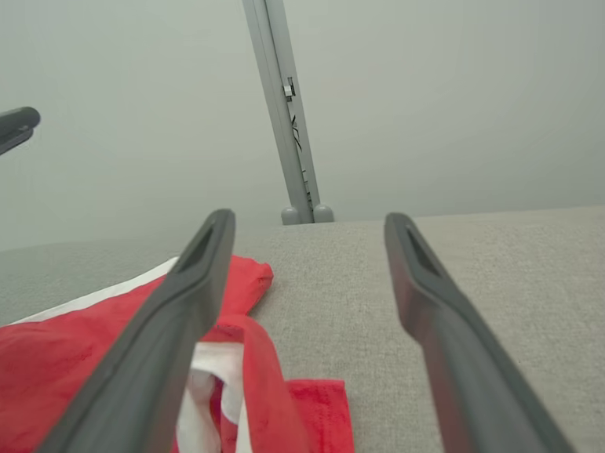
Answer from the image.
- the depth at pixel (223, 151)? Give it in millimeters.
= 788
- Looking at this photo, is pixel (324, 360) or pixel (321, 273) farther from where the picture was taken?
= pixel (321, 273)
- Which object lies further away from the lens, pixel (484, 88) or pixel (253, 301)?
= pixel (484, 88)
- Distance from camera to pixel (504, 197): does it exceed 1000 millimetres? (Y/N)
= N
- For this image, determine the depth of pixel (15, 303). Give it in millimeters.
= 450
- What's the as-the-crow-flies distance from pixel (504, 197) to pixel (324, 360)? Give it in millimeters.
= 577
